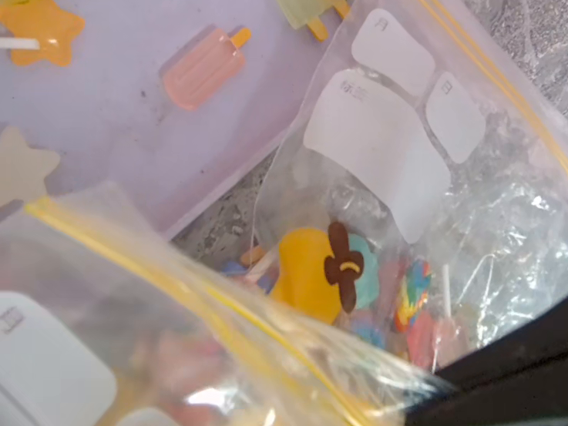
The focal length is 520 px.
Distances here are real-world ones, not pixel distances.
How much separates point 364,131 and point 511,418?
8.8 centimetres

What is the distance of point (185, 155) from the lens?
178 millimetres

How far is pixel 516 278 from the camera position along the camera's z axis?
20.4 cm

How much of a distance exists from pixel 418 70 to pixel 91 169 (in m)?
0.11

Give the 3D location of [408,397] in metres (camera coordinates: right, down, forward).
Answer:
(0.026, 0.035, 0.109)

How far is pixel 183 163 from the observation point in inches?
6.98

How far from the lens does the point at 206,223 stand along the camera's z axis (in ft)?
0.60

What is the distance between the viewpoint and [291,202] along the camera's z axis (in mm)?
153

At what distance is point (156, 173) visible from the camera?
0.17m

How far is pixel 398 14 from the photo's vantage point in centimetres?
16.6

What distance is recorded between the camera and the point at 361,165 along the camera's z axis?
0.15 metres

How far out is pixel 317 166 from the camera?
0.500ft

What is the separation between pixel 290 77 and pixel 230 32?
0.084 feet

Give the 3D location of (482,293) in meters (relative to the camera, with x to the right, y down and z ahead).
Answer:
(0.083, 0.030, 0.208)

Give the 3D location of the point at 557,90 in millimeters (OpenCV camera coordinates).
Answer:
(140, -59, 245)
